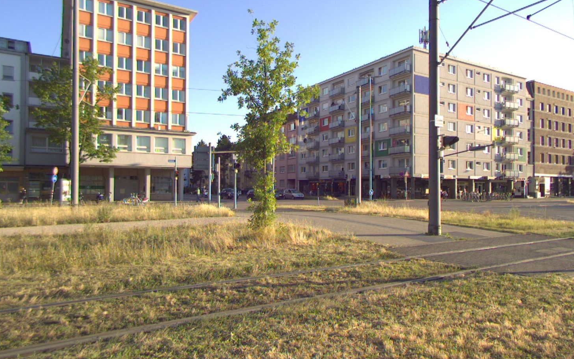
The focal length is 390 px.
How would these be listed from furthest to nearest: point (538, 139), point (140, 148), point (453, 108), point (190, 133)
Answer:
point (538, 139) → point (453, 108) → point (190, 133) → point (140, 148)

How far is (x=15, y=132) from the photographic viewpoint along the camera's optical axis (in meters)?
43.8

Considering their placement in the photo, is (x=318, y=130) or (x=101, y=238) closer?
(x=101, y=238)

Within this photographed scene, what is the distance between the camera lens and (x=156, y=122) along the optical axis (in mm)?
45198

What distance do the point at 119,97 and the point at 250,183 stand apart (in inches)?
1534

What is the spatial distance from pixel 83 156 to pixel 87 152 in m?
1.28

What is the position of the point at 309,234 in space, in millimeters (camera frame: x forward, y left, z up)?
(10759, -601, -1456)

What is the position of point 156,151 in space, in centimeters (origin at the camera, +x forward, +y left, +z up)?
(4530, 1541, 316)

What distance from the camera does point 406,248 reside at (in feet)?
30.3

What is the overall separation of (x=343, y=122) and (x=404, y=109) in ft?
47.5

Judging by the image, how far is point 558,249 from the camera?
9372mm

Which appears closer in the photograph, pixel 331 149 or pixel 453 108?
pixel 453 108

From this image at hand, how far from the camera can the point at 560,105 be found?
255 feet

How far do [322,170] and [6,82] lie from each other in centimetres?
4945

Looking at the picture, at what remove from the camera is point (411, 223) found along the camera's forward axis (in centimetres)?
1394

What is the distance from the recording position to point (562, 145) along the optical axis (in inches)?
3058

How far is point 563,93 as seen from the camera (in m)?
78.5

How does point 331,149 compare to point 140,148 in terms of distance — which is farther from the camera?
point 331,149

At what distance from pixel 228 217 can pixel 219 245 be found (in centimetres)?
581

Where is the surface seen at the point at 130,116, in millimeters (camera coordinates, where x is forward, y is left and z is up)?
(44269, 18065, 6910)

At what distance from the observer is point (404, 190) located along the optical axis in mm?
62835

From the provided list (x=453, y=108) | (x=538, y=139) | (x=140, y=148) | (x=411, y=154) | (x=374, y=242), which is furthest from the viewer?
(x=538, y=139)

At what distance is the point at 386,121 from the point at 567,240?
5014 centimetres
